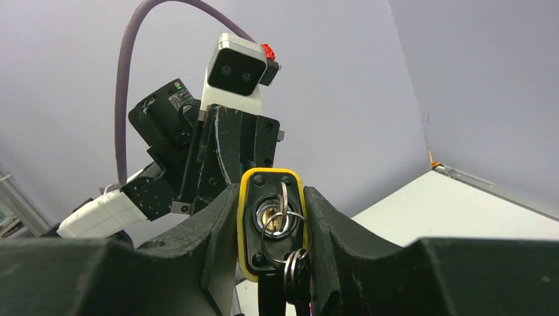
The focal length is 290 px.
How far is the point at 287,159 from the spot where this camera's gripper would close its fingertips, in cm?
65.6

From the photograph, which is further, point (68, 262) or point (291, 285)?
point (291, 285)

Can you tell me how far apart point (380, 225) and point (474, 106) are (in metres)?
0.386

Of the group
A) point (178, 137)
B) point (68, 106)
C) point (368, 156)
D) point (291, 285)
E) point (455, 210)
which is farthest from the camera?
point (368, 156)

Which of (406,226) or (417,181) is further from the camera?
(417,181)

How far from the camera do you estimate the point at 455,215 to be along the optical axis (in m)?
0.717

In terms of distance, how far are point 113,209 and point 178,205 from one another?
18.6cm

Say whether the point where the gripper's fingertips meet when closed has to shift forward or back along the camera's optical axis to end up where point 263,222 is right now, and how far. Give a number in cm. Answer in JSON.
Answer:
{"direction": "back", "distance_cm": 2.9}

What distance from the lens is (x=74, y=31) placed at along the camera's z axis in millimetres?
577

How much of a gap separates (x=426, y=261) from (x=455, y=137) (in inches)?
35.97

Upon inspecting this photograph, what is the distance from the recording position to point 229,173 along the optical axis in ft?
0.682

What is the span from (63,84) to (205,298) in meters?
0.705

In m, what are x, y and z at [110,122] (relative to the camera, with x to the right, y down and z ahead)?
(-0.377, -0.079, 0.641)

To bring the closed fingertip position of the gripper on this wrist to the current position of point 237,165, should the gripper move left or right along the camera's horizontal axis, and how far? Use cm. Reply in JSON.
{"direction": "left", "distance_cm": 2.7}

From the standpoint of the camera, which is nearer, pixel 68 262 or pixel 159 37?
pixel 68 262

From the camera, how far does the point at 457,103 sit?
739 mm

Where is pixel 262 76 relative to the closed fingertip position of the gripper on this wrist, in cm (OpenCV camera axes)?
(-1.0, -8.8, 9.5)

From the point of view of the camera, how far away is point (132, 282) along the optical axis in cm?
4.3

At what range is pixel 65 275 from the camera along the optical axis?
0.104 feet

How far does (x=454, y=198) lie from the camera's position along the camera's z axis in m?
0.769

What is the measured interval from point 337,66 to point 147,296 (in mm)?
794

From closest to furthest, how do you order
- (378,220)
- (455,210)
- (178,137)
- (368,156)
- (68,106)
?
1. (178,137)
2. (68,106)
3. (455,210)
4. (378,220)
5. (368,156)

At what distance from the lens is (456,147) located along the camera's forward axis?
0.822 m

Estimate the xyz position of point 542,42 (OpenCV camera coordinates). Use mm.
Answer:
(466, -203, 498)

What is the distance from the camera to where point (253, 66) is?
23.5 centimetres

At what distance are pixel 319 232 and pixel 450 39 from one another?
75.2 cm

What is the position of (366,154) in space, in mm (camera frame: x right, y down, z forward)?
(271, -10, 875)
